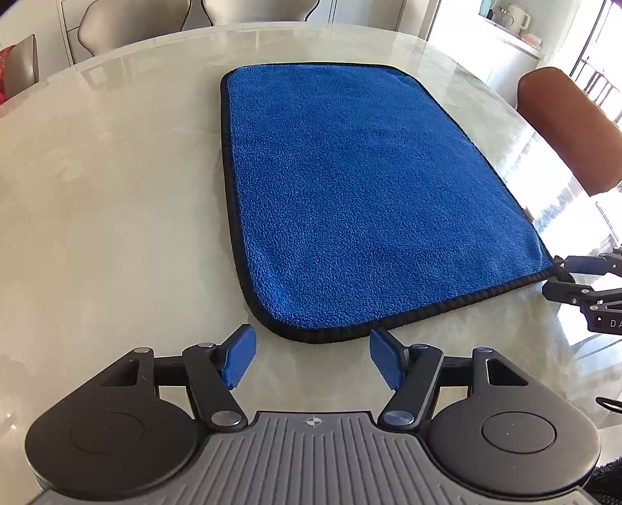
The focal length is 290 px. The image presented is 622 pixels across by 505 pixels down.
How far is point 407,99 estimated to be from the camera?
13.03 inches

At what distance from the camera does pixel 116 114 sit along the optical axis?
10.92 inches

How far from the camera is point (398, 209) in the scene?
0.219 meters

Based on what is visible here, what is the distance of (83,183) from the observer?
21.6 centimetres

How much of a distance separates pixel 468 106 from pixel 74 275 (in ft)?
1.785

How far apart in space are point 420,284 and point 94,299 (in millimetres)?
226

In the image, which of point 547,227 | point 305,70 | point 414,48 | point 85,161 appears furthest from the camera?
point 414,48

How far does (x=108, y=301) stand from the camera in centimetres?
16.4

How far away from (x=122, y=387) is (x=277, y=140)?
23.2cm

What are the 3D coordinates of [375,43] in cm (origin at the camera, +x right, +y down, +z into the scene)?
(13.4, -44.0, 49.3)

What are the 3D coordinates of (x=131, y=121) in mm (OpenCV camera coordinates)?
(-205, -152, 268)

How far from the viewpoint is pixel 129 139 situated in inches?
9.88

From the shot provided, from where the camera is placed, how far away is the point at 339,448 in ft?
0.157

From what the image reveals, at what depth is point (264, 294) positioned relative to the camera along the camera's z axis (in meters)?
0.171

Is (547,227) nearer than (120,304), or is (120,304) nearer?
(120,304)

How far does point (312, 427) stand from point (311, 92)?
335 millimetres

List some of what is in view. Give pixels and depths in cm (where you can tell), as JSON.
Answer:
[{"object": "brown chair", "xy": [574, 128]}, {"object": "towel", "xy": [370, 194], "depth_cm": 22.4}, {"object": "counter stand pale chairs", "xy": [127, 21]}]
